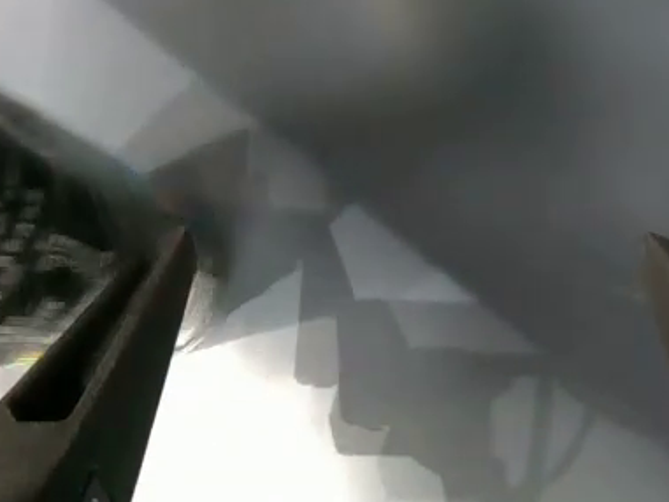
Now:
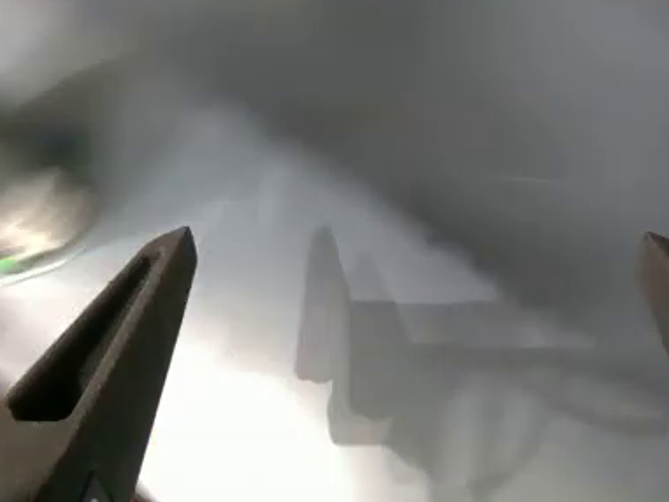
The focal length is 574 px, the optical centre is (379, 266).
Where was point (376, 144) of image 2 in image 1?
[511, 232]
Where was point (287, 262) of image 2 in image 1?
[398, 360]
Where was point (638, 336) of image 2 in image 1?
out of view
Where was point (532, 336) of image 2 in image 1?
out of view
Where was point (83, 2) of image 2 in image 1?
[197, 28]
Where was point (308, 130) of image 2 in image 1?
[435, 207]
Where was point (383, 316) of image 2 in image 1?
[501, 438]
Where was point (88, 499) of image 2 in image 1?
on the gripper
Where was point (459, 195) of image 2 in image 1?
[600, 304]
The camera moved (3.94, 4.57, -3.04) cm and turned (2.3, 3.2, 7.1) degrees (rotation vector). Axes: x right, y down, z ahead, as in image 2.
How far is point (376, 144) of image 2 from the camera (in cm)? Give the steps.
In image 1: (511, 232)
Lens distortion: small
Corrected for the turn = (511, 232) rotated by (-2.3, -3.2, -7.1) degrees = (474, 241)
Shift in x = 474 - 376 = 98 px
Pixels from centre = 474 - 379 = 95 px
Depth = (focal length × move right - pixels from centre × move ahead) / shift = (574 × 3.94 - 95 × (-3.04)) / 98 = (2261.56 - (-288.8)) / 98 = 2550.36 / 98 = 26.0 cm
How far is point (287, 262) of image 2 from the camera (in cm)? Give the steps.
In image 1: (398, 360)
Lens distortion: small
Corrected for the turn = (398, 360) rotated by (-2.3, -3.2, -7.1) degrees = (379, 383)
Shift in y = 383 - 262 = 121 px
Pixels from centre = 383 - 266 = 117 px
Depth = (focal length × move down - pixels from centre × move ahead) / shift = (574 × 4.57 - 117 × (-3.04)) / 121 = (2623.18 - (-355.68)) / 121 = 2978.86 / 121 = 24.6 cm
